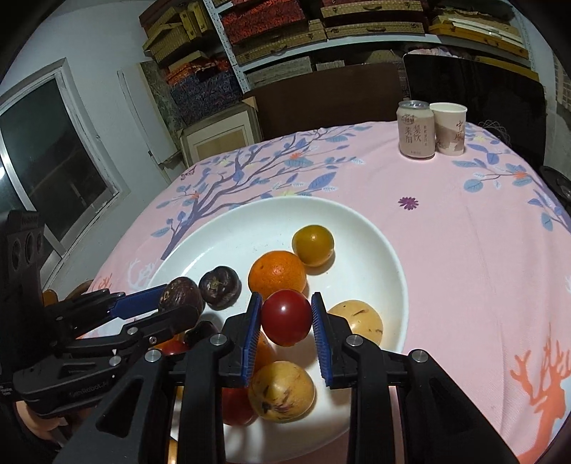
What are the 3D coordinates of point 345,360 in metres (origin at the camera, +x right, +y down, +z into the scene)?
(0.021, 0.042, 0.069)

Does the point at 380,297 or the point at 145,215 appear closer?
the point at 380,297

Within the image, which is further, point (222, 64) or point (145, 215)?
point (222, 64)

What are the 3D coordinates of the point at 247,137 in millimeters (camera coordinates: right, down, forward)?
(-239, -633, 1196)

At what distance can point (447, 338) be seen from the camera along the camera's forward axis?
120 millimetres

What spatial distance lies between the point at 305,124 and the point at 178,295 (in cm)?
121.4

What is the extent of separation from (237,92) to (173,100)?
0.571m

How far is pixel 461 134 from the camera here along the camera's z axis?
9.50 inches

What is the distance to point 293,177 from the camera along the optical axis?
35.7 centimetres

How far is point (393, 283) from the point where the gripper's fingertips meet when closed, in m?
0.075

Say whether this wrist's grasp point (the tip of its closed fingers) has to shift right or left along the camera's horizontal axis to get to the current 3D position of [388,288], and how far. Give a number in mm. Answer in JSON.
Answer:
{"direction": "right", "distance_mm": 71}

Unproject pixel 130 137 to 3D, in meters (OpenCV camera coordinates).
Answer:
(-1.018, -0.690, 1.036)

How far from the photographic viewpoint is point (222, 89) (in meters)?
1.145

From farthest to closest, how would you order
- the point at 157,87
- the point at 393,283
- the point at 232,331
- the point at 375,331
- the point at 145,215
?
1. the point at 157,87
2. the point at 145,215
3. the point at 393,283
4. the point at 375,331
5. the point at 232,331

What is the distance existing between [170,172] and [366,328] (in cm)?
164.9

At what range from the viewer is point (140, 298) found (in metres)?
0.144

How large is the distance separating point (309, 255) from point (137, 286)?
0.272m

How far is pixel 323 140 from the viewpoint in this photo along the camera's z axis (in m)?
0.429

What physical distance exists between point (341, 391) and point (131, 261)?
1.251 ft

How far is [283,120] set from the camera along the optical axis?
1.125 metres

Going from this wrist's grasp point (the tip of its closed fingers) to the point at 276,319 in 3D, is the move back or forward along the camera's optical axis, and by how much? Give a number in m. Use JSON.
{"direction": "back", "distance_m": 0.023}

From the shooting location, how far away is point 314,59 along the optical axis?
0.895 m

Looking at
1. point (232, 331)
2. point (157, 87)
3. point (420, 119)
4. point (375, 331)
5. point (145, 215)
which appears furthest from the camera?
point (157, 87)

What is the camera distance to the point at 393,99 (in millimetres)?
864

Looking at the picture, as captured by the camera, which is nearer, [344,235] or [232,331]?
[232,331]

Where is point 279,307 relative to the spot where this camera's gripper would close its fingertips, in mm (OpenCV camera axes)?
(-5, -4, -21)

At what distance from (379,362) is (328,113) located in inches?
48.86
